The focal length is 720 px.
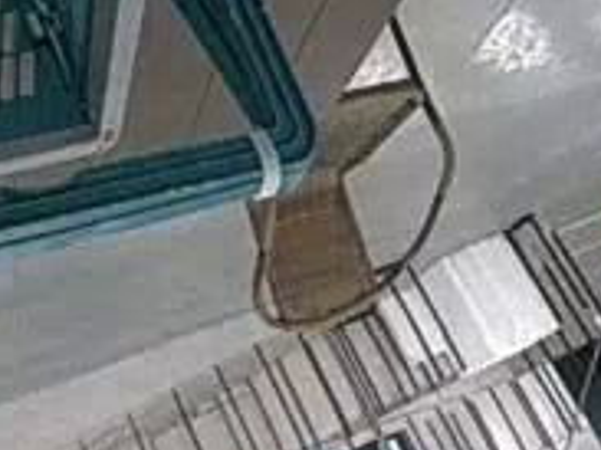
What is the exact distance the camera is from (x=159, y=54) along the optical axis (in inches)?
22.10

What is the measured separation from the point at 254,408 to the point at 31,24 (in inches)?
190.48

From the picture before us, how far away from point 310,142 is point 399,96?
4.976ft

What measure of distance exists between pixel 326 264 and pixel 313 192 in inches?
8.25

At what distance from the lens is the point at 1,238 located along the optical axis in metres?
0.145

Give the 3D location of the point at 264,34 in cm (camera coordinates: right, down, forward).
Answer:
(-1.0, -5.0, 19.1)

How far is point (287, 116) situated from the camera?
0.186 metres

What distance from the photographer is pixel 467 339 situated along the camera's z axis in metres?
5.227

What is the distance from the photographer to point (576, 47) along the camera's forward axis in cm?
301.8

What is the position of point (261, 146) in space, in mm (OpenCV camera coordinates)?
(-10, -19, 176)

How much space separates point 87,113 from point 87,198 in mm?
196

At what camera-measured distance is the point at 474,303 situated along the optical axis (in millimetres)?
5249

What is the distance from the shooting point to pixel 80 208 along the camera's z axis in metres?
0.154

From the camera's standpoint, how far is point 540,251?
18.971 feet

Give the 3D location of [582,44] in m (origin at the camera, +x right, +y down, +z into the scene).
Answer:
(1.164, -0.744, 2.992)

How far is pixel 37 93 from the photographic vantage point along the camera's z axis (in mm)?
342
